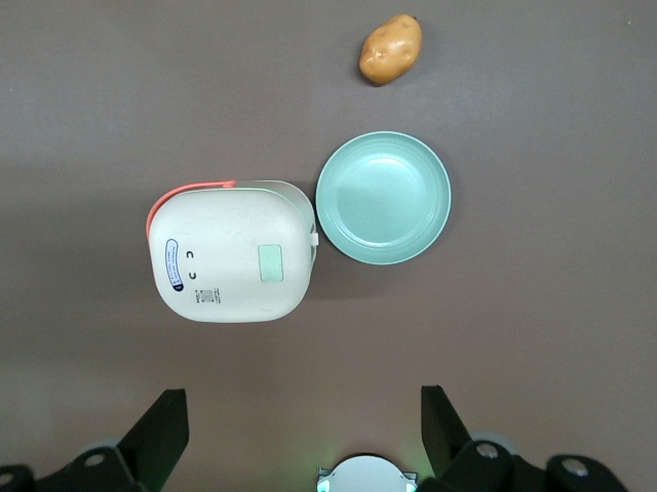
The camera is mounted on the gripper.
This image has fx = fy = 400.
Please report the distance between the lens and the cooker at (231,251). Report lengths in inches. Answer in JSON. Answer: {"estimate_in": 17.8}
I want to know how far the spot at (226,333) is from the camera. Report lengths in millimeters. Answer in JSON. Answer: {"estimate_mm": 687}
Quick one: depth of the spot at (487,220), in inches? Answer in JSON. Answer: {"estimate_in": 24.0}
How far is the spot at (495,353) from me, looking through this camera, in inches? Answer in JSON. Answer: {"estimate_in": 26.2}
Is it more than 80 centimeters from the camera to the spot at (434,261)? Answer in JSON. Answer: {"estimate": false}
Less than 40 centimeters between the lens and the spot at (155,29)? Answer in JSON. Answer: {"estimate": false}
